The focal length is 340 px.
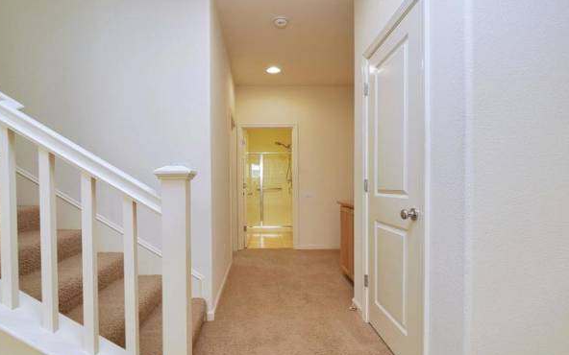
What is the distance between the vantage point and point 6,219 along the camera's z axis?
116 cm

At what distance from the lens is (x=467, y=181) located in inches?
50.3

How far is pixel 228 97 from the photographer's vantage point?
3985mm

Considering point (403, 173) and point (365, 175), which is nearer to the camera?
point (403, 173)

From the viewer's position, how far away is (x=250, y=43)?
12.4 feet

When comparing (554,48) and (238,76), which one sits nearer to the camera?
(554,48)

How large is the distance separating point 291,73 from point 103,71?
110 inches

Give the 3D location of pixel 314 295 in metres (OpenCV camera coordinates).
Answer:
(0.27, 1.05, 3.00)

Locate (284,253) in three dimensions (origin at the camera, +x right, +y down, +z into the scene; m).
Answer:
(0.01, 1.11, 4.86)

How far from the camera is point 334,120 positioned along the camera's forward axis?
5389 millimetres

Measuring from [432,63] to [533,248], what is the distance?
86 centimetres

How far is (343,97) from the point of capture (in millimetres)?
5396

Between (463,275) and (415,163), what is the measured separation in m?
0.60

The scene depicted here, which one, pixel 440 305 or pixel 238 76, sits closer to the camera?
pixel 440 305

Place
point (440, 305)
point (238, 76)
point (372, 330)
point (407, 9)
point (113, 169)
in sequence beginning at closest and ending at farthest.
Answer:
point (113, 169), point (440, 305), point (407, 9), point (372, 330), point (238, 76)

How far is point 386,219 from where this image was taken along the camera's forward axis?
203 cm

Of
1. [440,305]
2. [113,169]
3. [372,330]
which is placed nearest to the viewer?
[113,169]

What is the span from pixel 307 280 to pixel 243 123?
9.09 feet

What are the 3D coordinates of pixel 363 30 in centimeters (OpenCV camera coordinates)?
(57, -105, 250)

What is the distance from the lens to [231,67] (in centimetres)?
444

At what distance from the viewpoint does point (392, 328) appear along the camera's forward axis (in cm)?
193

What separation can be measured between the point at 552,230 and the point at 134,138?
2.47 meters

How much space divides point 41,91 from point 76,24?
0.55 meters
